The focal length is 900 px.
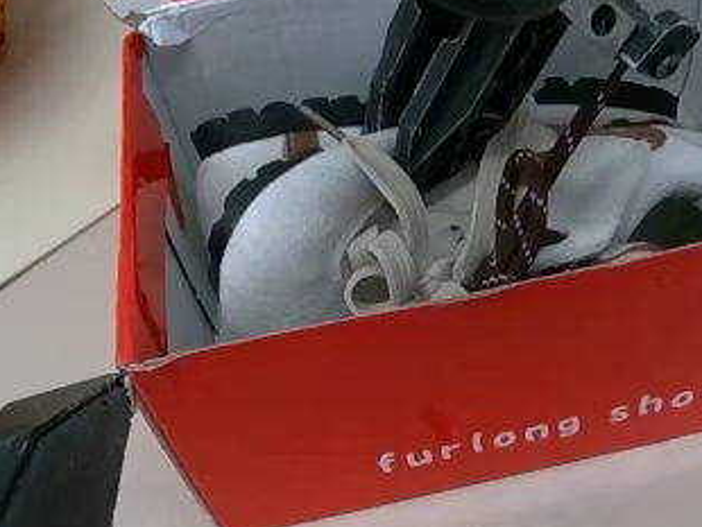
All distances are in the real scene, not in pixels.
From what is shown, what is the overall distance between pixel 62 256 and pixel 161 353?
0.472 ft

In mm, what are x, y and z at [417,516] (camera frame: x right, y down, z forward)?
(19, 71, 244)

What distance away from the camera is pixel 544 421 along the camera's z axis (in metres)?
0.234

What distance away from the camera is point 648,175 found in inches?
9.24

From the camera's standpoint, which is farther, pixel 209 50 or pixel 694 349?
pixel 209 50

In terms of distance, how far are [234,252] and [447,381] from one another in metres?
0.073

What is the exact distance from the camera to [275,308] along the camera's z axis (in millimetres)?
250

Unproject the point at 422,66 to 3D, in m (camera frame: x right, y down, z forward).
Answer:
(0.018, -0.051, 0.239)

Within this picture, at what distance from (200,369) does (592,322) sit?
3.64 inches

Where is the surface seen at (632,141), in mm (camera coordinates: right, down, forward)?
(74, -32, 238)

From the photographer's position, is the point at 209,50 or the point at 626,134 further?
the point at 209,50

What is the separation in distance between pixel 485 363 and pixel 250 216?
0.079m

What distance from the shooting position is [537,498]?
0.242 meters

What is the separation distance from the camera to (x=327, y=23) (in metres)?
0.305

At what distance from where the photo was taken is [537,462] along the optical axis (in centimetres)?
24.6

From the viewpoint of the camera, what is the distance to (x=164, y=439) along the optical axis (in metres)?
0.219

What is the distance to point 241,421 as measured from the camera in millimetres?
217

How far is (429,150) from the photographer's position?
0.769 feet

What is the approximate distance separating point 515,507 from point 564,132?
0.101 meters

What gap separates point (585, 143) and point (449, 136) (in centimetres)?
3.7

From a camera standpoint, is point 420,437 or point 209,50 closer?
point 420,437
